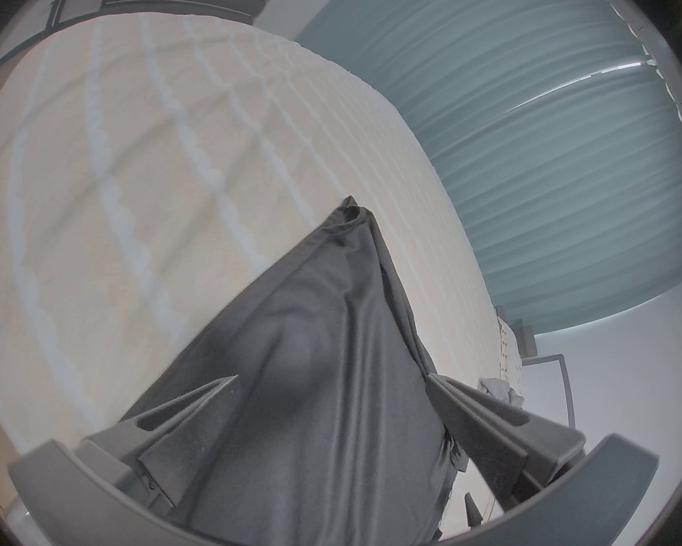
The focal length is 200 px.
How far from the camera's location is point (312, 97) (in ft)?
0.982

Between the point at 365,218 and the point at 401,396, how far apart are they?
0.225 metres

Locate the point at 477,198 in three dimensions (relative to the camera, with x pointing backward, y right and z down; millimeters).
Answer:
(-1197, 946, -520)

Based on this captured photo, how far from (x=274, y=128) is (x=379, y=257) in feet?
0.668

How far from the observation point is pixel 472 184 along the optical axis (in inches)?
46.42

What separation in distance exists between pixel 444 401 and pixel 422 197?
588mm

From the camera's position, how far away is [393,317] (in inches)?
9.62

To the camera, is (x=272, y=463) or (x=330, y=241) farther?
(x=330, y=241)

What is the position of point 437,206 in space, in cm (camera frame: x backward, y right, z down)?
(-66.3, 34.1, -23.6)

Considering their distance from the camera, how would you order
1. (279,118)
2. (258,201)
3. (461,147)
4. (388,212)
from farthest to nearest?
(461,147), (388,212), (279,118), (258,201)

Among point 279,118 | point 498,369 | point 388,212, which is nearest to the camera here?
point 279,118

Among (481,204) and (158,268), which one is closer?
(158,268)

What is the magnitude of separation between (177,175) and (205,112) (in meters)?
0.091

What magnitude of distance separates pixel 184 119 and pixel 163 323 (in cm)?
18.0

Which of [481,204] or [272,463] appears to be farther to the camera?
[481,204]

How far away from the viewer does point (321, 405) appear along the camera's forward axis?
143 mm

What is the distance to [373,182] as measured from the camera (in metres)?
0.338

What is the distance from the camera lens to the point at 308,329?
16.2 centimetres

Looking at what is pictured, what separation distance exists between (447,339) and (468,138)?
1374 millimetres

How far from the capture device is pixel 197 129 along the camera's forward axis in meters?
0.136

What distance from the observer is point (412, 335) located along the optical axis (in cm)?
24.9

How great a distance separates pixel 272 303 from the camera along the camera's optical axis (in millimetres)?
146

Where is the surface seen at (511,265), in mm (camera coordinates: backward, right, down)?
(-1241, 1269, -64)
